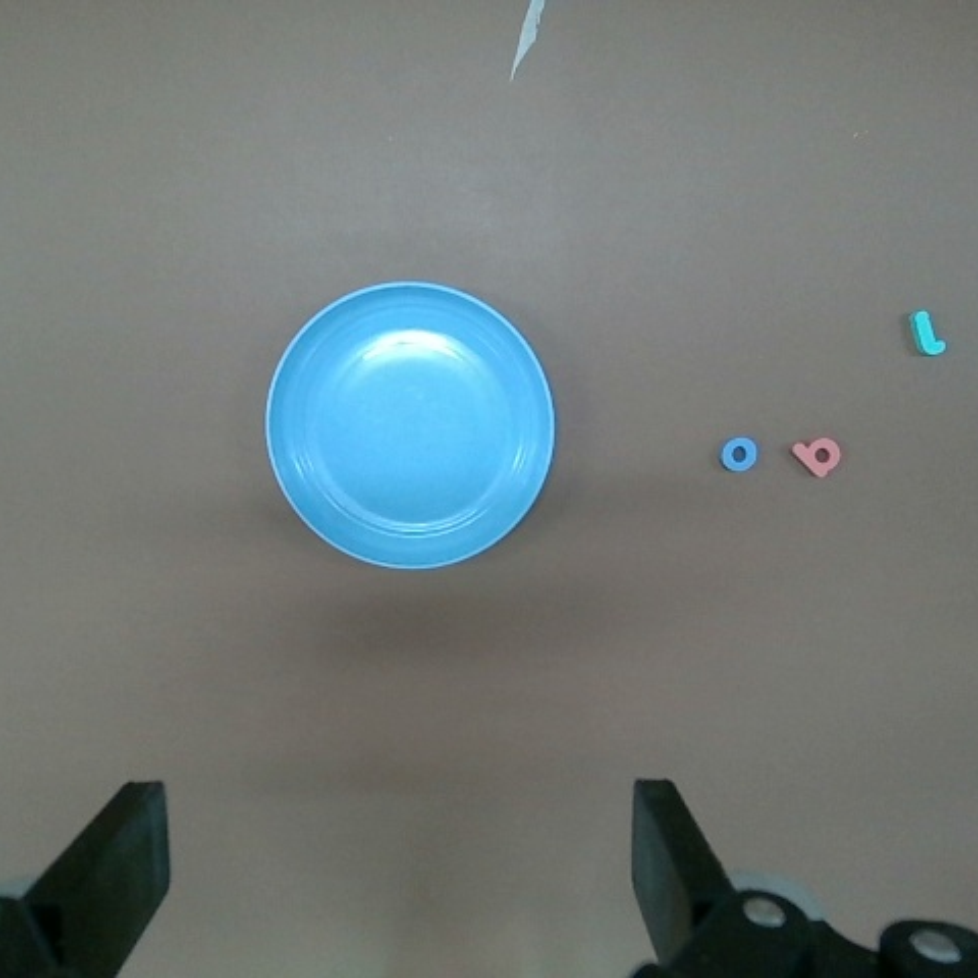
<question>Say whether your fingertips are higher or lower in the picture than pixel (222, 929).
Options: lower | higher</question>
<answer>higher</answer>
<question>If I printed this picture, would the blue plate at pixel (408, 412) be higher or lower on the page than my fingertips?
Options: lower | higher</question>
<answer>higher</answer>
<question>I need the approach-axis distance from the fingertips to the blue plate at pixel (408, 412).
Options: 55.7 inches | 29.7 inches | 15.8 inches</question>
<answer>15.8 inches</answer>
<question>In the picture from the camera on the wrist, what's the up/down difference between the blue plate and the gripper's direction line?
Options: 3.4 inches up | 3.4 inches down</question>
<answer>3.4 inches up</answer>
